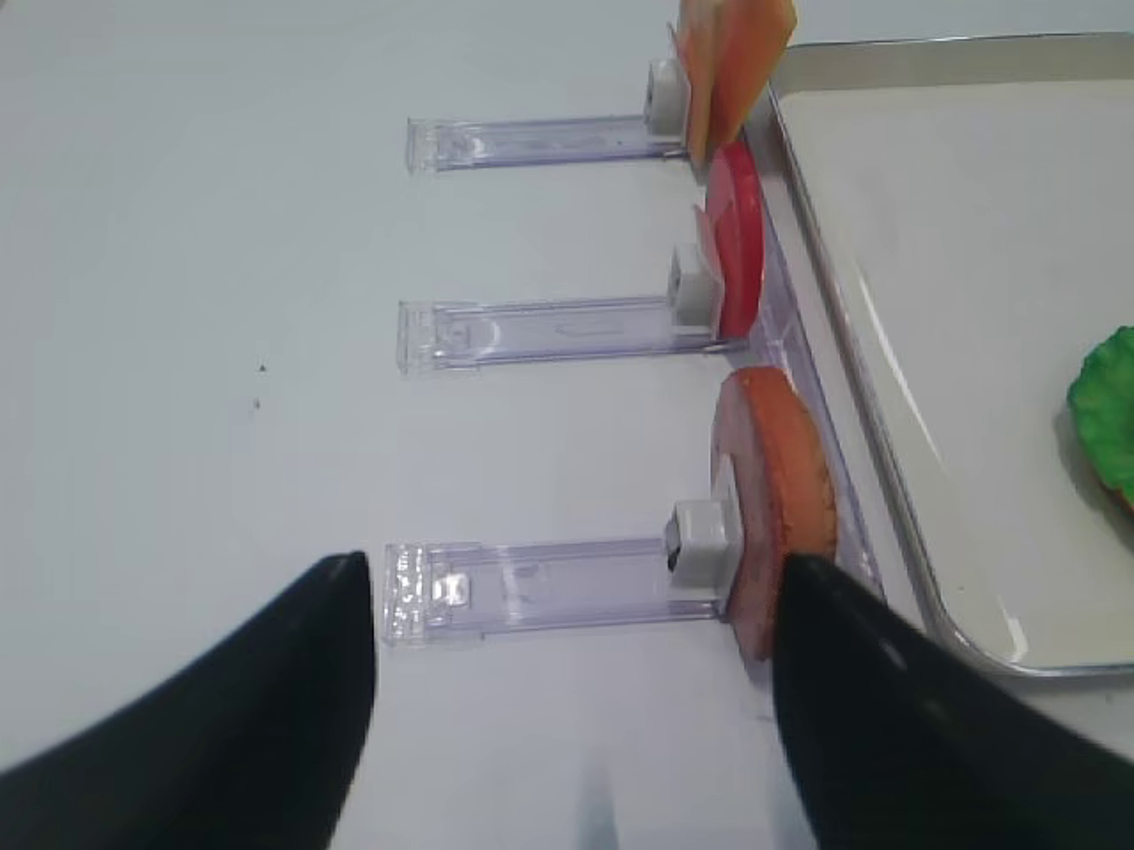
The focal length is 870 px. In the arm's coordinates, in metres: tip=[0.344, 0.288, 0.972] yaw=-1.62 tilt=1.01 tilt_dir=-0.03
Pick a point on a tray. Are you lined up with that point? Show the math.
Tray: pixel (963, 167)
Going straight down, the gripper lands at: (596, 840)
Error right in the image ~ 0.201 m
Error up in the image ~ 0.310 m
Image right, in the arm's axes = (cos(yaw), sin(yaw)) = (cos(-1.62), sin(-1.62)) = (-0.049, -0.999)
Image up, in the arm's axes = (-sin(yaw), cos(yaw)) = (0.999, -0.049)
Move = error right * image right + error up * image up = 0.201 * (-0.049, -0.999) + 0.310 * (0.999, -0.049) = (0.300, -0.216) m
New position = tip + move = (0.344, 0.288) + (0.300, -0.216) = (0.644, 0.072) m
Distance to move = sqrt(0.300**2 + (-0.216)**2) = 0.370 m
Lined up (within 0.02 m)? 0.370 >= 0.02, so no
